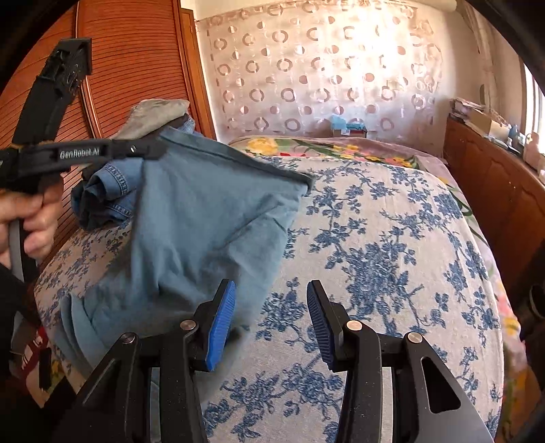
Query: please estimate depth for the surface at (324, 72)
I need it in mm.
Result: 1469mm
Query: What's the camera's distance to the surface at (213, 340)? I need it in mm.
Result: 71mm
Query: Pick the nearer of the surface at (283, 331) and the surface at (379, 210).
Result: the surface at (283, 331)
Query: i need the depth for the surface at (393, 345)
I need it in mm.
Result: 66mm
